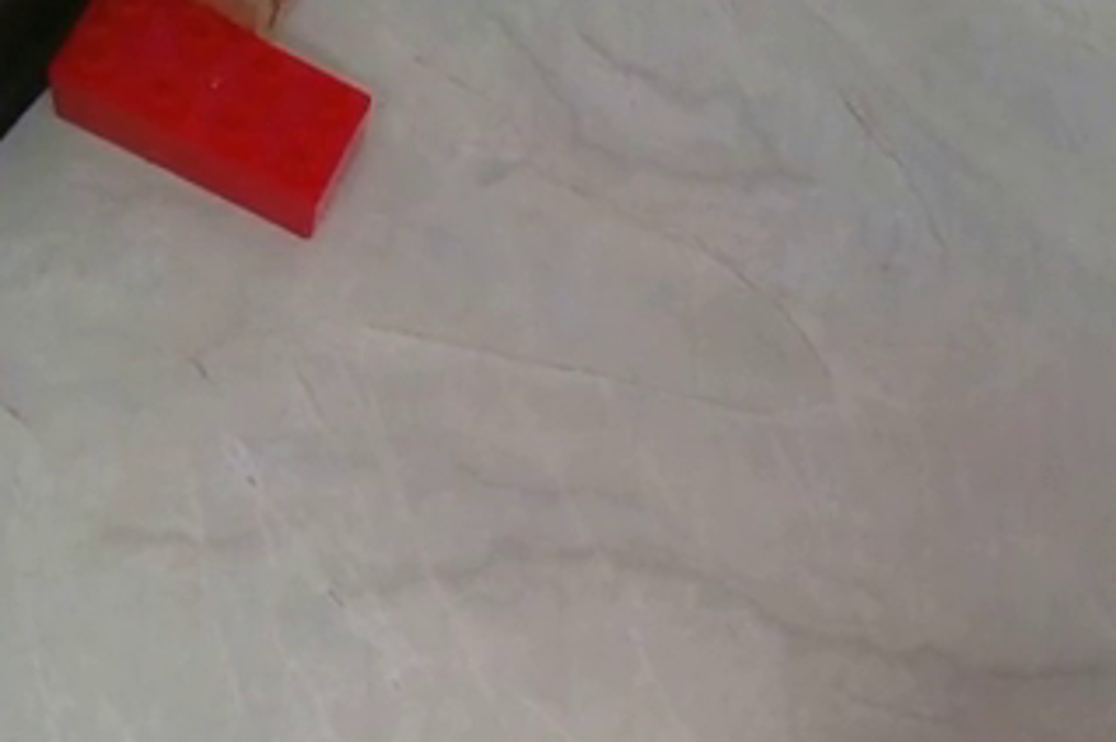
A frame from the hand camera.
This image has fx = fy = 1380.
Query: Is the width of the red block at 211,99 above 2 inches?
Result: No.
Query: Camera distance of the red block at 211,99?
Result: 304 millimeters.
